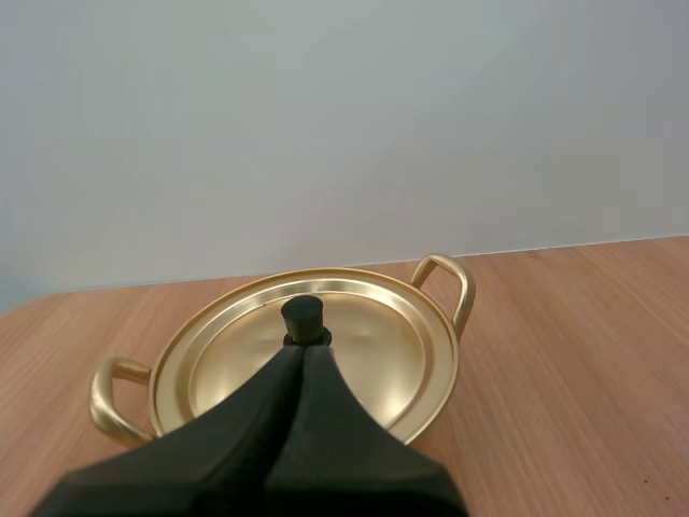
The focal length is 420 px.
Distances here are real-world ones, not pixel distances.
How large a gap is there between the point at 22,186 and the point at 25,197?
11 millimetres

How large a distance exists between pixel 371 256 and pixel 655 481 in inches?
11.40

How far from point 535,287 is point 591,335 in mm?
72

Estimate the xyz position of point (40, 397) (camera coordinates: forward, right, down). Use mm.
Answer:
(313, -236, 106)

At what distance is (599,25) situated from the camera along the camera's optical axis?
1.126 ft

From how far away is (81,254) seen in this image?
0.427 meters

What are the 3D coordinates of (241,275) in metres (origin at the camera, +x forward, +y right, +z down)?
(0.448, -0.118, 0.019)

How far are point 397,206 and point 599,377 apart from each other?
225 mm

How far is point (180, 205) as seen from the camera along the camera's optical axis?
0.406 metres

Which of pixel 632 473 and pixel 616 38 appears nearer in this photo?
pixel 632 473

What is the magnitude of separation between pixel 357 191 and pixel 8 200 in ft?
1.089

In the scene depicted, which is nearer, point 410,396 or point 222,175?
point 410,396

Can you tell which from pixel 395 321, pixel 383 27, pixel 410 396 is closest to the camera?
pixel 410 396

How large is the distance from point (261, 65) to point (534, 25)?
228 millimetres

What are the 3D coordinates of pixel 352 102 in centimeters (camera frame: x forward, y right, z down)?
(36.5, 0.0, -13.5)

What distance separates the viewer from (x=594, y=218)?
0.433m

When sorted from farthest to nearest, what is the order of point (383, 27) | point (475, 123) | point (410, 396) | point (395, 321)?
point (475, 123) → point (383, 27) → point (395, 321) → point (410, 396)

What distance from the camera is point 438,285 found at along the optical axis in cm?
40.1

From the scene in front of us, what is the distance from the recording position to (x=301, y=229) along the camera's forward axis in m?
0.426

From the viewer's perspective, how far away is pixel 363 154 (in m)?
0.389

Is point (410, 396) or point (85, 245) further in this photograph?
point (85, 245)

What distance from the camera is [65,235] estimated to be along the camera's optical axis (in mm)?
415

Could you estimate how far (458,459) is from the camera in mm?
243
